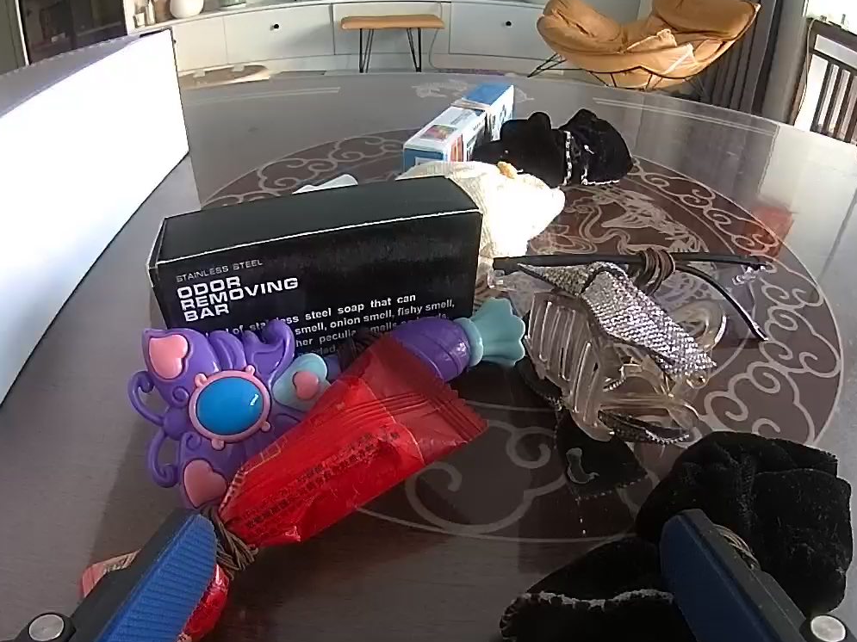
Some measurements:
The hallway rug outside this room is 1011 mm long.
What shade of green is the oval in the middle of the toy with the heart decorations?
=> It's blue, not green.
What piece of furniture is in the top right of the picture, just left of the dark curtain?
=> A tan lounge chair
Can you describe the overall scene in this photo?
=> A gripper reaches over a dark, shiny table with swirling patterns, where a mix of small items is spread out. They include a boxed item, a colourful plastic toy, shiny wrappers, a clear hair clip and some dark fabric pieces. Behind the table is a bright room with white cabinets and some seating.
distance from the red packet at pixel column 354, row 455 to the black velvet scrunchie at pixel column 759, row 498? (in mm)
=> Best guess: 118 millimetres.
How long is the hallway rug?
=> The hallway rug is 1011 mm long.
